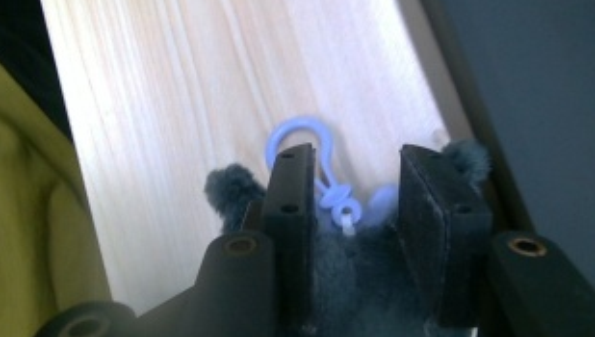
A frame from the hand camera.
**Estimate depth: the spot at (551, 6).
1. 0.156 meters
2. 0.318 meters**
1

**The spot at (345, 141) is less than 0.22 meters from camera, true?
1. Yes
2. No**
1

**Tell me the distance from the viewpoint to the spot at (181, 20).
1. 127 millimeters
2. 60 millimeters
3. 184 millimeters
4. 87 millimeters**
3

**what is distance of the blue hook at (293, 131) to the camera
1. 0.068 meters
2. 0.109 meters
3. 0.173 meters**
3

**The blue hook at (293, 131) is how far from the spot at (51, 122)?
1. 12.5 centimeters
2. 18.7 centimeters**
2

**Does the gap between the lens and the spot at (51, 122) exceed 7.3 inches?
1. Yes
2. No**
1

